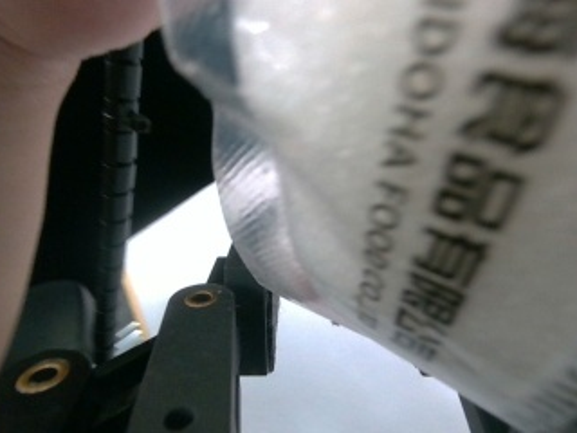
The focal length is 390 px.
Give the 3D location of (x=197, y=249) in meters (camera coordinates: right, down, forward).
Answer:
(-0.084, 0.031, 0.366)

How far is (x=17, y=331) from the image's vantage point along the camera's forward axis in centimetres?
24.2

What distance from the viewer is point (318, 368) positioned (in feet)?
0.800

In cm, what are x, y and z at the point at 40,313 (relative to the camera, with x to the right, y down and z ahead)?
(-15.8, 6.2, 25.4)

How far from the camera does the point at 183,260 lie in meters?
0.364

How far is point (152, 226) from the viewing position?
1.379ft

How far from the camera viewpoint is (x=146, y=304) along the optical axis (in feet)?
1.147

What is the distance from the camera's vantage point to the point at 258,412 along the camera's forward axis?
24.0 cm

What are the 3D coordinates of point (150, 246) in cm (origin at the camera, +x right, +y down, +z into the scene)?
(-13.8, 3.0, 39.8)

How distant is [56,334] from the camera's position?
0.238m

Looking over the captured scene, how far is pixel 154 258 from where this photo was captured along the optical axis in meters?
0.383

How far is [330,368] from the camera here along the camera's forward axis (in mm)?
240
